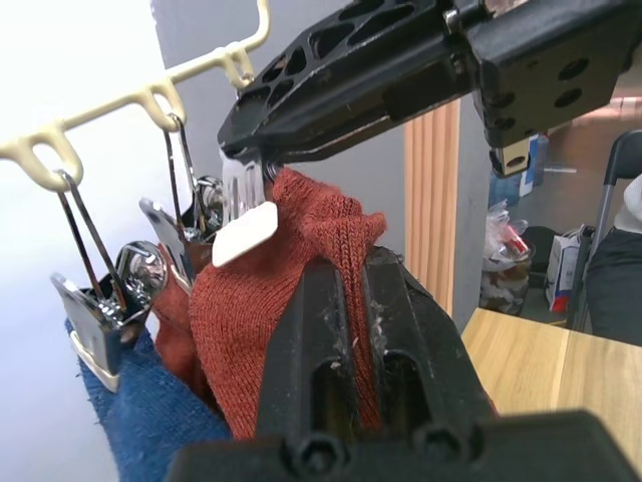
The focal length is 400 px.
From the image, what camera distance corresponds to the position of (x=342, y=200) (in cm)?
10.6

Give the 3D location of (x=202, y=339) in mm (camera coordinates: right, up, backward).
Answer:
(-33, -28, -108)

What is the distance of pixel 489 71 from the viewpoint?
86 millimetres

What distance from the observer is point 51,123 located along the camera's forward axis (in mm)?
115

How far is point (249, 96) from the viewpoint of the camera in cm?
12.6

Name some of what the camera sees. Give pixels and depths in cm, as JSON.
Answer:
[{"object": "soft rust-red ankle sock", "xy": [267, 301], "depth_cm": 10.4}]

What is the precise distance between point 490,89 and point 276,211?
62 millimetres

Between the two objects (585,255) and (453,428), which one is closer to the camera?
(453,428)

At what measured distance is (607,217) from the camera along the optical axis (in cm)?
91.5

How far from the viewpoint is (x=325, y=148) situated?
116mm

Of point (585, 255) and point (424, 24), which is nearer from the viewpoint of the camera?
point (424, 24)

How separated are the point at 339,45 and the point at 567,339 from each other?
0.37 meters

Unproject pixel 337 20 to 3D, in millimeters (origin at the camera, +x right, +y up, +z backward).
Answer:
(4, 62, -112)

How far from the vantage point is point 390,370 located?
0.214 ft

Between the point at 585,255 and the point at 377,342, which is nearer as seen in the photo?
the point at 377,342

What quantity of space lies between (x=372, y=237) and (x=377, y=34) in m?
0.05

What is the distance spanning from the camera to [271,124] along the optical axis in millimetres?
112

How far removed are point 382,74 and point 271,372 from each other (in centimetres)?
7.6
